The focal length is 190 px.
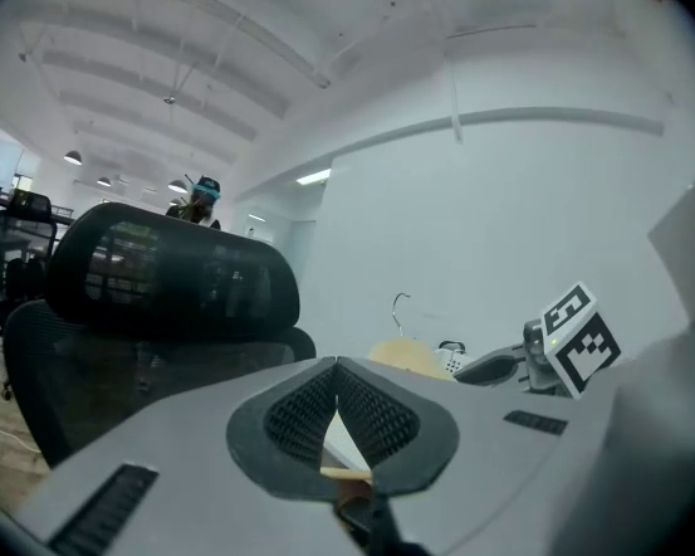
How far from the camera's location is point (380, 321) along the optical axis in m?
1.009

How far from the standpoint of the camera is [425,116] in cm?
88.3

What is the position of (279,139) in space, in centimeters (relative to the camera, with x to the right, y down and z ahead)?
(-97.8, -202.8, 225.7)

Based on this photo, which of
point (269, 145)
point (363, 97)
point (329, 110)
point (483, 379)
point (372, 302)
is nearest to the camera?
point (483, 379)

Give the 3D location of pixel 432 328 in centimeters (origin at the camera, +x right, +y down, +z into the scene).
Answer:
(39.3, 23.7, 83.5)

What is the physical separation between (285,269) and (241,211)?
4.635 metres

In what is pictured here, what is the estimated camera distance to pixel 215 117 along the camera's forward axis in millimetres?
2408

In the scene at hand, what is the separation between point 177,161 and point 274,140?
3571 millimetres

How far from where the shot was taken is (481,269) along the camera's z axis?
733 mm

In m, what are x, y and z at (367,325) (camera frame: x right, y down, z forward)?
(0.113, 0.264, 1.052)

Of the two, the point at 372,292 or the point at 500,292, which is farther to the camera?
the point at 372,292

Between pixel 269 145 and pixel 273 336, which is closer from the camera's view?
pixel 273 336

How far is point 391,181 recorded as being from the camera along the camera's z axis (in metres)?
1.065

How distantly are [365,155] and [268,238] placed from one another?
13.486 ft

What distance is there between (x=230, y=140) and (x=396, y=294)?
4.741 metres

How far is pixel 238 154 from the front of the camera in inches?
142.56

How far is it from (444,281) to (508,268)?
11.09 inches

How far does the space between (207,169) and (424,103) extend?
5492 millimetres

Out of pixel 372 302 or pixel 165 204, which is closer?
pixel 372 302

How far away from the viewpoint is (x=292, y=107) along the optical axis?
7.327ft

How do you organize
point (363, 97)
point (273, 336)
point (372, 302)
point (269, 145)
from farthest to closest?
point (269, 145)
point (363, 97)
point (372, 302)
point (273, 336)

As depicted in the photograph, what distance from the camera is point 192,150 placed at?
316.9 cm

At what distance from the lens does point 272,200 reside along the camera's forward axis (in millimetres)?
4068
